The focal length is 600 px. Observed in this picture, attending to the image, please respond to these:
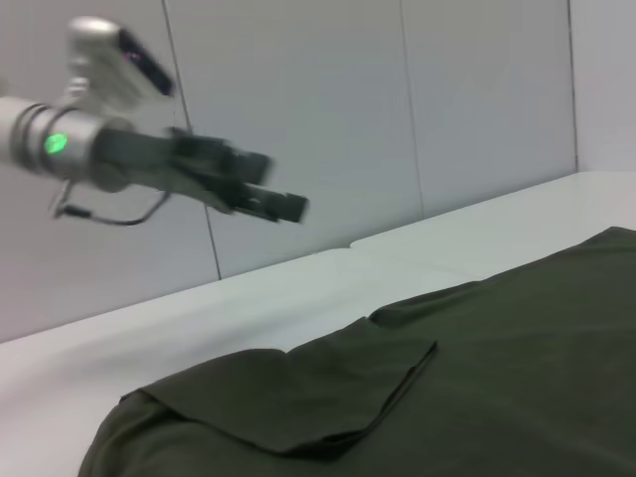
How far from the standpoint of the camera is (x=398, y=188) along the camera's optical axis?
1050 millimetres

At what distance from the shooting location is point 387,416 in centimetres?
42.5

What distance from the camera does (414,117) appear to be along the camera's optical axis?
1044 mm

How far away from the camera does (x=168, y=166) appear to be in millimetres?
517

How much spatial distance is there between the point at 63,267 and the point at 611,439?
2.200 feet

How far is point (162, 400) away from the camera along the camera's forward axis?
1.559ft

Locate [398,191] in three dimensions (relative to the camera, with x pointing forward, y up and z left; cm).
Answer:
(105.1, 8.5, -13.1)

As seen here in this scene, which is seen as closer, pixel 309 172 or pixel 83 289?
pixel 83 289

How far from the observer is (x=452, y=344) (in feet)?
1.731

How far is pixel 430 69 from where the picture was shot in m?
1.044

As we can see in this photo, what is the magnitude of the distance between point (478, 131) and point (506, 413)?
801 mm

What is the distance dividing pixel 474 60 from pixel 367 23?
235mm

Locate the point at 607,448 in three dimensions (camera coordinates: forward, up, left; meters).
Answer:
(0.351, -0.121, -0.164)

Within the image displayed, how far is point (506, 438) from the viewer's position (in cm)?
37.7

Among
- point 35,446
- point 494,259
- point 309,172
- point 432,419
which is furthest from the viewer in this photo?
point 309,172

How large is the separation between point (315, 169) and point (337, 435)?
0.606m

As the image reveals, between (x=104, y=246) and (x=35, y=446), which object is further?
(x=104, y=246)

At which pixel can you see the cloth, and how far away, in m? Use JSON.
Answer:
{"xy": [322, 383], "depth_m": 0.488}
